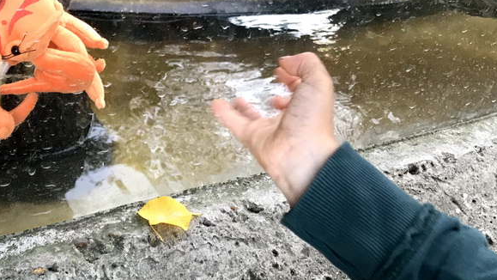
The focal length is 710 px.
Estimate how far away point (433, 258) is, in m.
0.414
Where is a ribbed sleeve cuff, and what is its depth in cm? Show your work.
Location: (353, 216)
Opposite edges: (324, 165), (383, 265)
Size in pixels = sqrt((383 - 324)^2 + (265 - 165)^2) = 116 px
True size: about 6.9 cm
Depth = focal length * true size / size in pixels = 710 * 6.9 / 116 = 42.2 cm
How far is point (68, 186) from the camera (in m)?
0.776
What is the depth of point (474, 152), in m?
0.675
